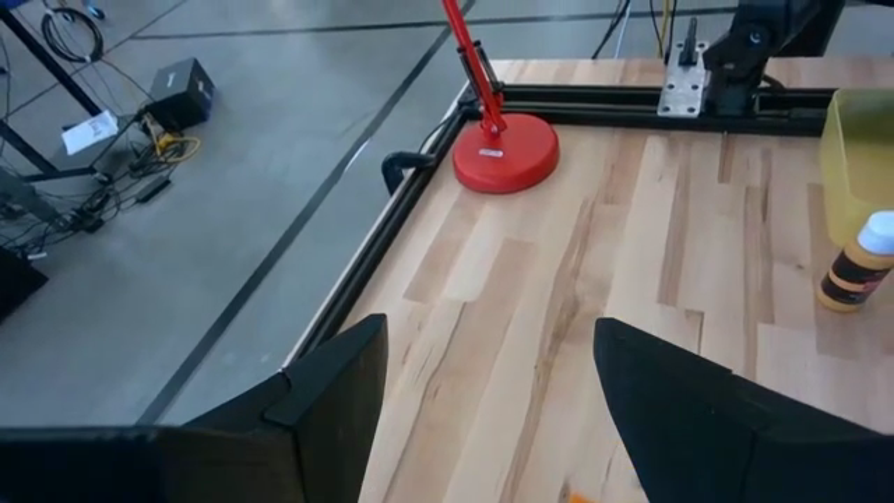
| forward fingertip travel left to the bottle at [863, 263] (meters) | 0.237 |
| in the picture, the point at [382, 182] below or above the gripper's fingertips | above |
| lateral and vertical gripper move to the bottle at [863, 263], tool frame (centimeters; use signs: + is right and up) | 31.7, -7.2 |
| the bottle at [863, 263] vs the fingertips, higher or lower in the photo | higher |
